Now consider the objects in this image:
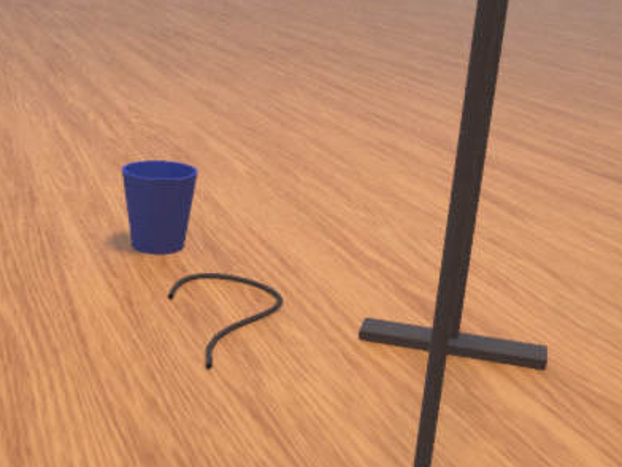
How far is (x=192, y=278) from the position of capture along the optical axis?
3.164 feet

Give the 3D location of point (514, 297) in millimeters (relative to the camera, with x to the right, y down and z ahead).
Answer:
(205, 66, 995)

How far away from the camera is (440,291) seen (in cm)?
54.3

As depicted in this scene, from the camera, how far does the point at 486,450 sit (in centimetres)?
69.4

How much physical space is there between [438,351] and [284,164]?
3.070 ft

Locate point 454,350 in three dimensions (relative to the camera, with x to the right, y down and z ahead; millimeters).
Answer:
(123, 101, 842)

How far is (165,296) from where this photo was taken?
0.921m

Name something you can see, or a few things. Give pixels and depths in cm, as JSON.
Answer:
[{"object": "cup", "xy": [159, 204], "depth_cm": 100.7}]

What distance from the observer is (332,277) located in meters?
1.010

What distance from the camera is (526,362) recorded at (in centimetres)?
83.2

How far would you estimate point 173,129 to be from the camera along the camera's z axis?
164.9cm

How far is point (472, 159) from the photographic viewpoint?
0.519 metres
